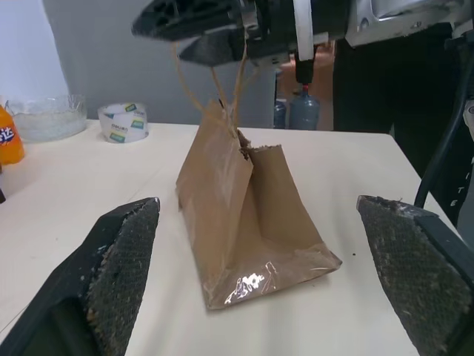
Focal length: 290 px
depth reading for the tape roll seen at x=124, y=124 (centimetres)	54.6
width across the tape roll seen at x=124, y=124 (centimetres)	8.5
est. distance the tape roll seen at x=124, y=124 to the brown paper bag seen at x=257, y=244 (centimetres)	40.4
